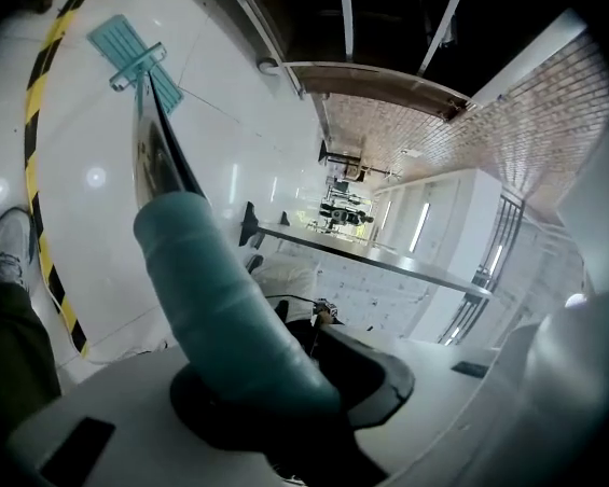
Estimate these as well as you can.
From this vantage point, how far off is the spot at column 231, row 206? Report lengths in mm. 801 millimetres
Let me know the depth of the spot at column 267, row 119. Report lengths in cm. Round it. 83 centimetres
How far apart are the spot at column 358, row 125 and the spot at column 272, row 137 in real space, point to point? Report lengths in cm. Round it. 131 centimetres
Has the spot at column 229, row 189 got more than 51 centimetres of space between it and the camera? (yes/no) Yes
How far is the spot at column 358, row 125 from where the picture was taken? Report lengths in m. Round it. 1.64 metres
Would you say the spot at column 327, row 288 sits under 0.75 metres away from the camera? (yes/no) No
